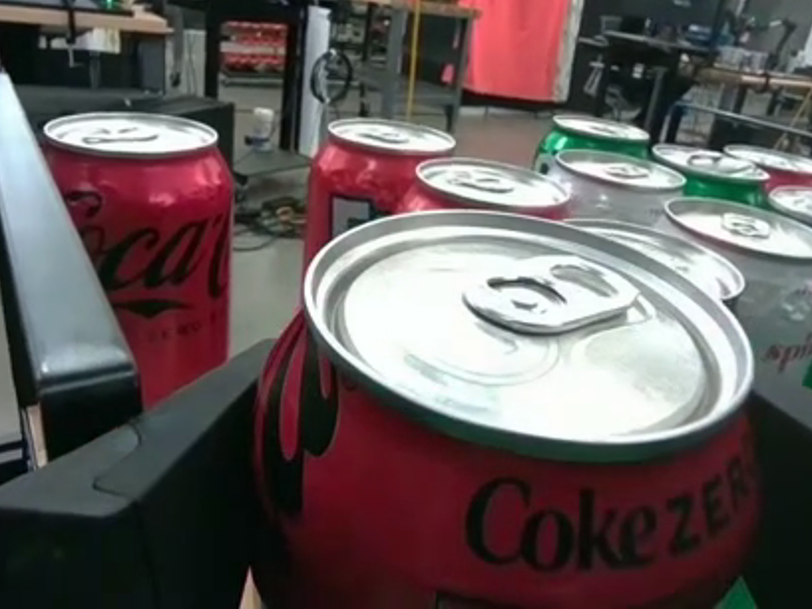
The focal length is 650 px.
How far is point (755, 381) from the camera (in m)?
0.089
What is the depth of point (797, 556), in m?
0.076
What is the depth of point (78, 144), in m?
0.191
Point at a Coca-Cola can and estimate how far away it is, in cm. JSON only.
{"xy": [456, 184], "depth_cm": 21.6}
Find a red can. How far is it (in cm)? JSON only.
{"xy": [138, 170], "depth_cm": 19.3}
